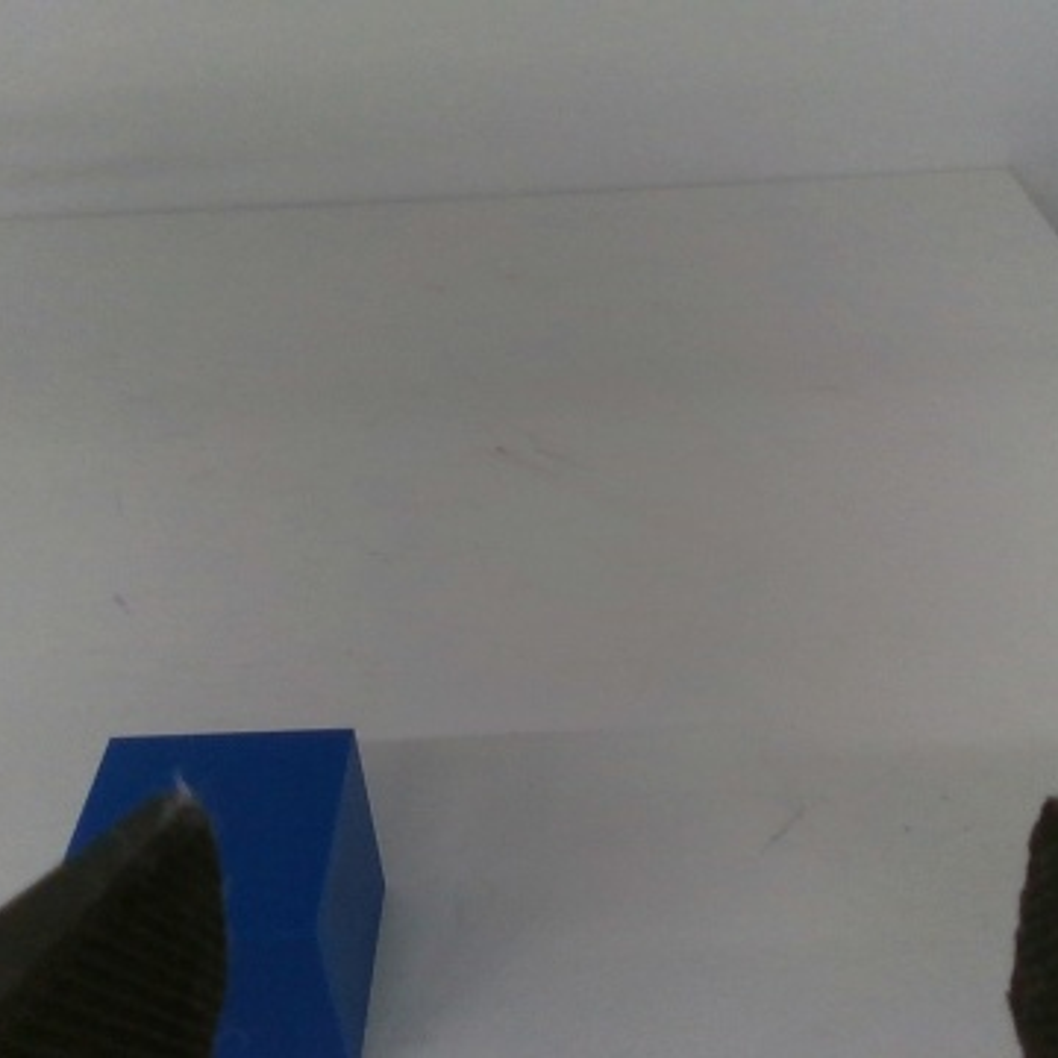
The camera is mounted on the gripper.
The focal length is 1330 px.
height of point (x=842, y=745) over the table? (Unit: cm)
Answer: About 0.0 cm
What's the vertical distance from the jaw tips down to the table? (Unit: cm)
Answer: About 16.0 cm
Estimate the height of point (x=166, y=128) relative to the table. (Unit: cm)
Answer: About 3.7 cm
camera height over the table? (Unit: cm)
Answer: About 25.8 cm
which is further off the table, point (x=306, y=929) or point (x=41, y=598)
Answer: Point (x=306, y=929)
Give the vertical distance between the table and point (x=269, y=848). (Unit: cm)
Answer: About 5.6 cm
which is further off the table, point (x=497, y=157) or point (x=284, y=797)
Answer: Point (x=284, y=797)
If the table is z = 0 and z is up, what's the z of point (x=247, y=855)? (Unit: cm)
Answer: About 5.6 cm
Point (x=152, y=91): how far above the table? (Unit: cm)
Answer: About 5.4 cm
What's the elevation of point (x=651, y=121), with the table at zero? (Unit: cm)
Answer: About 2.9 cm
